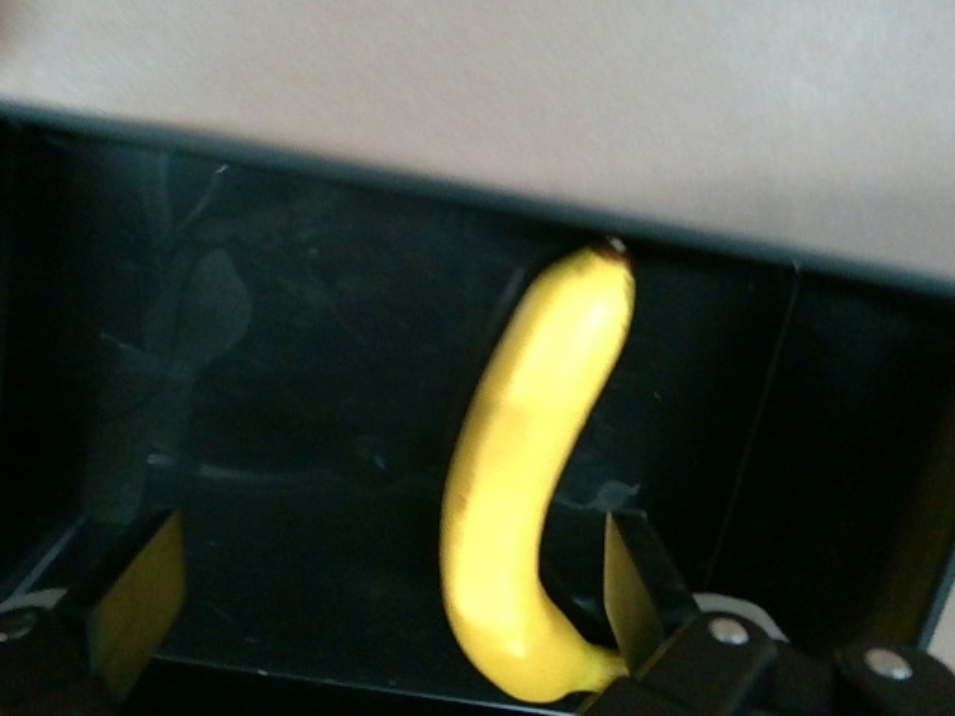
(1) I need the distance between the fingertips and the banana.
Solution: 0.100 m
